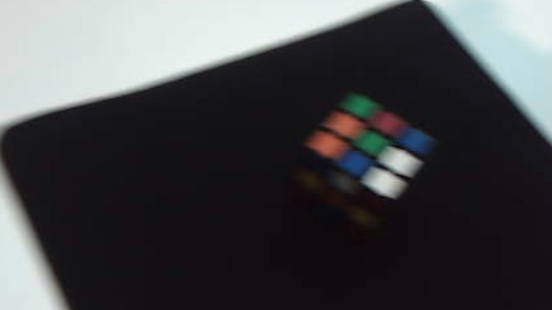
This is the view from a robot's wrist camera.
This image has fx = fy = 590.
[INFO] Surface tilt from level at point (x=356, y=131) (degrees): 1 deg
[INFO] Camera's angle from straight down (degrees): 35 deg
